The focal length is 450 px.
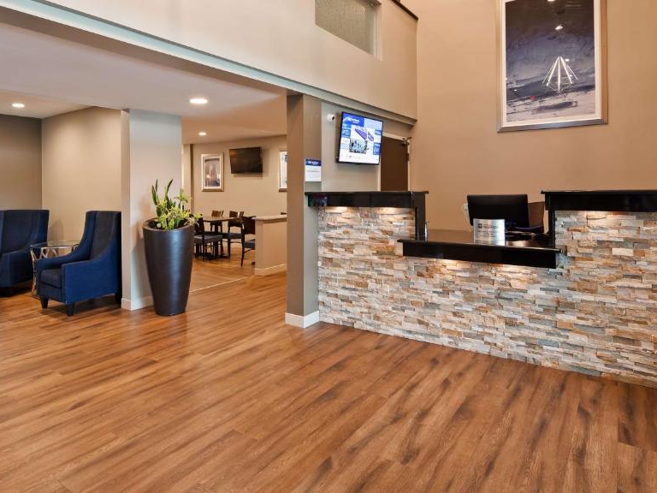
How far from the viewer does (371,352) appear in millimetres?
3915

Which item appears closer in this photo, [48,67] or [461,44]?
[48,67]

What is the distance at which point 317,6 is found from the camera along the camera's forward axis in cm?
496

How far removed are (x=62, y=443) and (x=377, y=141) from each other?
177 inches

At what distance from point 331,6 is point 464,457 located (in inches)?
186

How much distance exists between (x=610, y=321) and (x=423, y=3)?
519 centimetres

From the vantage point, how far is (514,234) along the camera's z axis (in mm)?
4295

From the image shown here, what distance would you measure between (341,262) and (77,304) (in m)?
3.41

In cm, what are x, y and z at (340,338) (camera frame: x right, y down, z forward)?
(11, 87, 428)

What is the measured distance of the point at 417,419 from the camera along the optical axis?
2741 mm

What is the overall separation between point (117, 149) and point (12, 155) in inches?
85.8

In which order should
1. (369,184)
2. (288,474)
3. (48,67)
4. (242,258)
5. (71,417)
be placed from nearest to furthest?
1. (288,474)
2. (71,417)
3. (48,67)
4. (369,184)
5. (242,258)

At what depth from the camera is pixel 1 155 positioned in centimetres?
646

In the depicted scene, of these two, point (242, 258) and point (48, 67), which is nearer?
point (48, 67)

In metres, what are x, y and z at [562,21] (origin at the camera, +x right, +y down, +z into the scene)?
(2.80, -2.71, 5.63)

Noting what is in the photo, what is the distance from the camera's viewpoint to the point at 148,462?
7.30ft

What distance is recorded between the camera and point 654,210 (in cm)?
308

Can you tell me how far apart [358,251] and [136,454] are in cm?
281

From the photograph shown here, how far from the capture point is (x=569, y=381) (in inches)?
133

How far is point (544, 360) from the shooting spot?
365 cm

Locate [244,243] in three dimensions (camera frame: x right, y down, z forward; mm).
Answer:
(-1632, -56, 8549)

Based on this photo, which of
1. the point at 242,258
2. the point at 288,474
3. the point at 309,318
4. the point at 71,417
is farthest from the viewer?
the point at 242,258

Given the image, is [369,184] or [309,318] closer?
[309,318]
